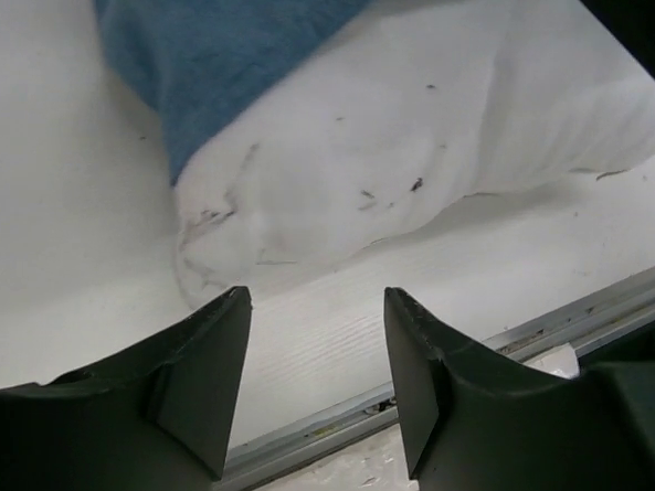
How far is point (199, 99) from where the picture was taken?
166 millimetres

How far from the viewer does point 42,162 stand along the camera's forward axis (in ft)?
0.842

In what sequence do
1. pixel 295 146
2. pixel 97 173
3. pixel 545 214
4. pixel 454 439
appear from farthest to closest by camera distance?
pixel 545 214
pixel 97 173
pixel 295 146
pixel 454 439

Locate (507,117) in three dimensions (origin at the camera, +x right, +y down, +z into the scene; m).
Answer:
(0.082, -0.059, 0.197)

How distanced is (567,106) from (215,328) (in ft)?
0.622

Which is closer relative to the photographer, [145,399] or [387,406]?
[145,399]

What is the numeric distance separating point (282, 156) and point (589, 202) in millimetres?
330

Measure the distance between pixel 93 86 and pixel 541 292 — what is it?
0.367 metres

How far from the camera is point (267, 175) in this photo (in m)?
0.172

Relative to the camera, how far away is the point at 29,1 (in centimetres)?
25.5

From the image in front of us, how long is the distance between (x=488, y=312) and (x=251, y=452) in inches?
8.25

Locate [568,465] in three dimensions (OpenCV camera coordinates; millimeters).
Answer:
(24, 22, 42)

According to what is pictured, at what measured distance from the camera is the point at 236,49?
0.160 meters

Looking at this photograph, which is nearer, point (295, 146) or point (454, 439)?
point (454, 439)

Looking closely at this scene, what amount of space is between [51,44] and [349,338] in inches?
10.43

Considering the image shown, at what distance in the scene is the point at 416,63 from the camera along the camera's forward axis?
0.566 feet

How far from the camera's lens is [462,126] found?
0.626 feet

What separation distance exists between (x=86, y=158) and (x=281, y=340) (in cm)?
16.8

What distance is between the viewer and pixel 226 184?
17.4 centimetres

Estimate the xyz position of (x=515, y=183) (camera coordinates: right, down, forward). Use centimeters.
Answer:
(10.1, -3.3, 23.3)

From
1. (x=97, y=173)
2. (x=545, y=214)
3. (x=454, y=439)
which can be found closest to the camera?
(x=454, y=439)

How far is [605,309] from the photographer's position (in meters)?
0.387
